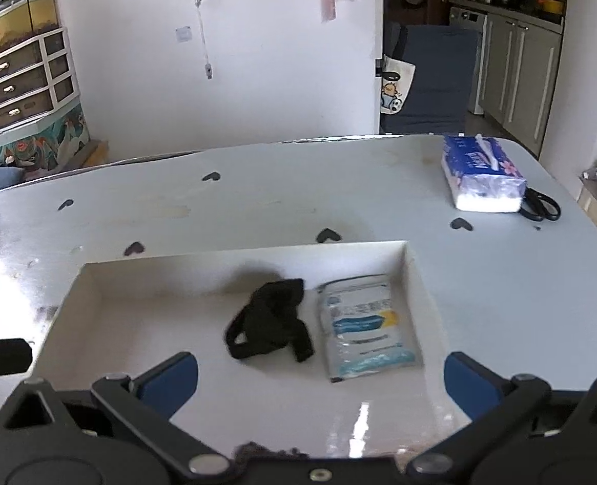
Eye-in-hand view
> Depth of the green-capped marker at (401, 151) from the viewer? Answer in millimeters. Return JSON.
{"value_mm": null}
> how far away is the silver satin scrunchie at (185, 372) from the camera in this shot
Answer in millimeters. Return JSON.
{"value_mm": null}
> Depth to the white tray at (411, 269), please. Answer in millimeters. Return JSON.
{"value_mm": 315}
